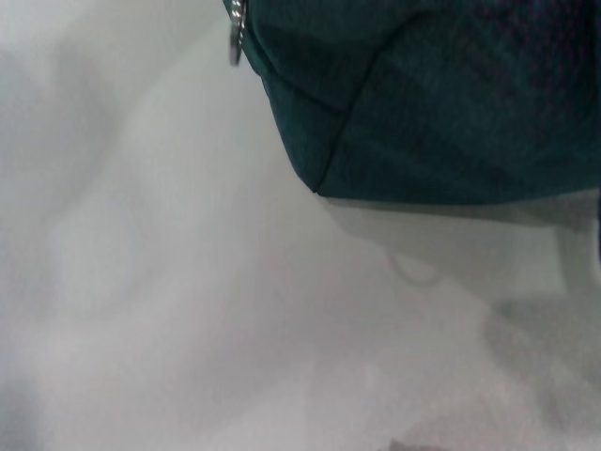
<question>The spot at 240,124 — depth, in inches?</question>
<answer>12 inches.</answer>
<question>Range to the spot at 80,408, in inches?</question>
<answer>10 inches.</answer>
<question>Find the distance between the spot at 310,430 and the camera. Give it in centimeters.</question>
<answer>23 centimeters.</answer>
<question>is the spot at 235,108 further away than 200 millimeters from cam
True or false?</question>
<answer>True.</answer>
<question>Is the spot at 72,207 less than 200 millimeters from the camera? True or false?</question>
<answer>False.</answer>
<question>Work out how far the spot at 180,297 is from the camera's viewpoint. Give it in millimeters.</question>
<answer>266 millimeters.</answer>
